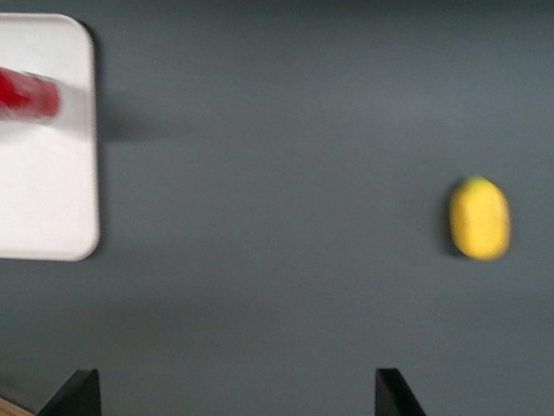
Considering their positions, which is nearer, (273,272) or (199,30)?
(199,30)

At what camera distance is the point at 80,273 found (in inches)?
21.13

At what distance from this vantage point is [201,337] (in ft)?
1.813

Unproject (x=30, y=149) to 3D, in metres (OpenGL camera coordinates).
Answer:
(-0.276, 0.065, -0.513)

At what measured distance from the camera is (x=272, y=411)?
1.868 ft

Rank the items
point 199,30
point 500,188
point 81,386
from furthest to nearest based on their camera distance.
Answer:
point 500,188 → point 199,30 → point 81,386

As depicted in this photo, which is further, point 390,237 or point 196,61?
point 390,237

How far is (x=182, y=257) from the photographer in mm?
538

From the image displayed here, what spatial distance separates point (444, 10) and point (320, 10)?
0.132 m

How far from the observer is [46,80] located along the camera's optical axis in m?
0.490

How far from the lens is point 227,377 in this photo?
0.561m

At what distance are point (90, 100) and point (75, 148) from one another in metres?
0.056

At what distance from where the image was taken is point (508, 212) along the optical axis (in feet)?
1.776

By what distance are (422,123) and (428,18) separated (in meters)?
0.110

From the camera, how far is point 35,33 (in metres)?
0.495

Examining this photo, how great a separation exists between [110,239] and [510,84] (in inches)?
18.89

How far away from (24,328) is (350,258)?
0.397m

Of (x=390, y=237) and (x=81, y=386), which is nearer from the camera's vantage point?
(x=81, y=386)

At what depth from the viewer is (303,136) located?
52.1cm

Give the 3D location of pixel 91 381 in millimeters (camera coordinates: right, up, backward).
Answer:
(-54, -50, -132)

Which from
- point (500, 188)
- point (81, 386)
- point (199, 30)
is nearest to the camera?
point (81, 386)

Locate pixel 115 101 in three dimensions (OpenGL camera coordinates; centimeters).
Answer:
(-17.8, 11.7, -51.0)

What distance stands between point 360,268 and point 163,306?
0.236m
